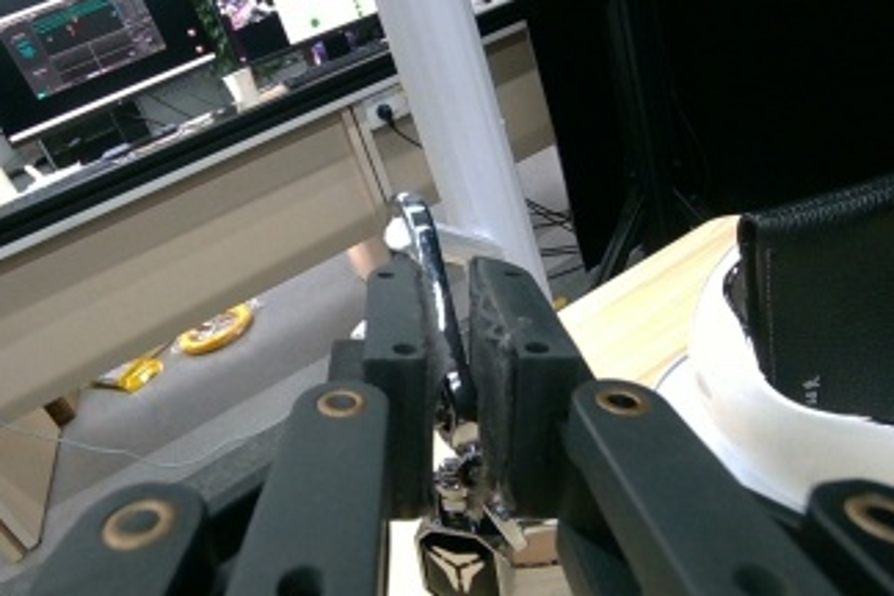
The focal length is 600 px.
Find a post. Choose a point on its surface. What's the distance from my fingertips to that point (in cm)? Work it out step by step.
Where the fingertips would meet: pixel (448, 305), depth ~ 11.4 cm
Post: pixel (448, 86), depth ~ 13.8 cm
Ahead = object depth - fingertip depth = 13.8 - 11.4 = 2.4 cm
Right of the fingertips ~ 0.2 cm
Down from the fingertips ~ -4.9 cm
Total distance = sqrt(ahead**2 + right**2 + down**2) = sqrt(2.4**2 + 0.2**2 + (-4.9)**2) = 5.5 cm
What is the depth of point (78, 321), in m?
1.49
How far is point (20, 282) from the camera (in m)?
1.41
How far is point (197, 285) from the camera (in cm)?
159.3
